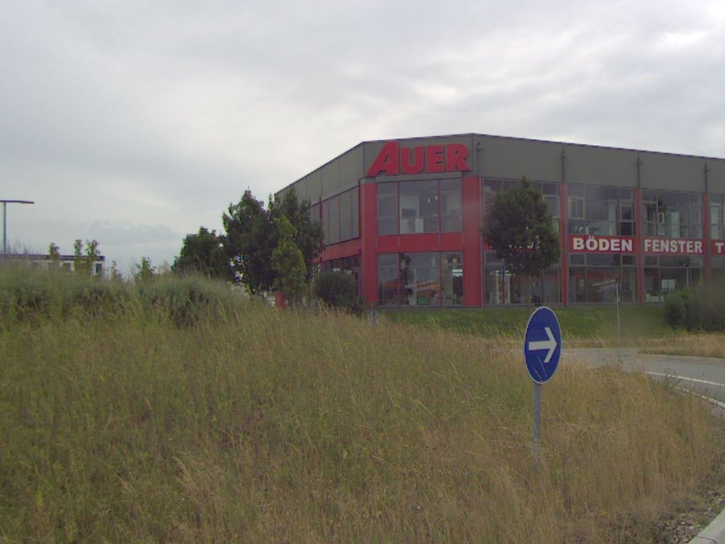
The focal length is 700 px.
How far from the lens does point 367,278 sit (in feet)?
151

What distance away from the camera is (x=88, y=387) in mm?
5628

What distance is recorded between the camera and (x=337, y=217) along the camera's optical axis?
166 ft

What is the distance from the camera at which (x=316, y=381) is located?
266 inches

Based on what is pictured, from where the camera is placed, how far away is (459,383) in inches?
353

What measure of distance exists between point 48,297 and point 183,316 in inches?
88.6

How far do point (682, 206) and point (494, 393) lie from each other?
52.8 metres

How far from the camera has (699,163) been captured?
5198 centimetres

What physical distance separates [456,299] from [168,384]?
3885cm

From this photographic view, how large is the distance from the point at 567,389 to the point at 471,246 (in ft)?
116

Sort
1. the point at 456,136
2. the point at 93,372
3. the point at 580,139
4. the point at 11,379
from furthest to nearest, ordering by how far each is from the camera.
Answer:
the point at 580,139 > the point at 456,136 > the point at 93,372 > the point at 11,379

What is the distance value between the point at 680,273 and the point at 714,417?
48.0 m

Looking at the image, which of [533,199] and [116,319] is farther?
[533,199]

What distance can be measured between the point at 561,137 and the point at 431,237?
11515mm

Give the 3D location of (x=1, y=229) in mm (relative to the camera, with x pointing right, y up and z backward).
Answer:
(-6409, 727, -12709)

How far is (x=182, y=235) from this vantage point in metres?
59.9

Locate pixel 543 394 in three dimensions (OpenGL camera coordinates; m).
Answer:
(2.45, -1.59, -9.30)

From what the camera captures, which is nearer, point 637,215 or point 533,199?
point 533,199

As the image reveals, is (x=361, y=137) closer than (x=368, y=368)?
No

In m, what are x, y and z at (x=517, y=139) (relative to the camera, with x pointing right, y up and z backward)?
(10.29, 8.41, -45.73)

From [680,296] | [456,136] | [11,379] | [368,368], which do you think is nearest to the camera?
[11,379]

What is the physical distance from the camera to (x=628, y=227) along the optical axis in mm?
49622

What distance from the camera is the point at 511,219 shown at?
3743 cm
